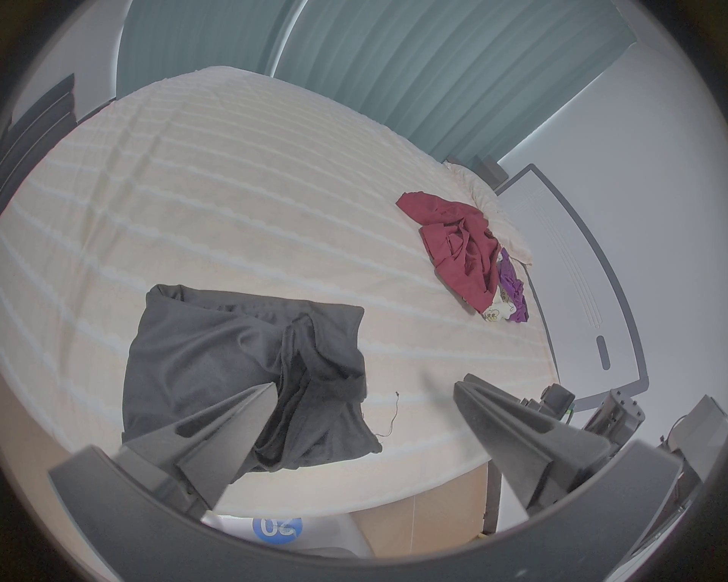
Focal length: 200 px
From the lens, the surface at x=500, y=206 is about 1.03 m away.
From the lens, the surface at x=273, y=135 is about 0.40 m away.
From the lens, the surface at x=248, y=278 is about 0.24 m away.
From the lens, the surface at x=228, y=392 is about 0.16 m away.
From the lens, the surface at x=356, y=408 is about 0.23 m away.
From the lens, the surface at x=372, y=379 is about 0.27 m away.
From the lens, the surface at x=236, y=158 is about 0.31 m away.
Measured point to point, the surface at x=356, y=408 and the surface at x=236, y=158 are 0.49 m apart.
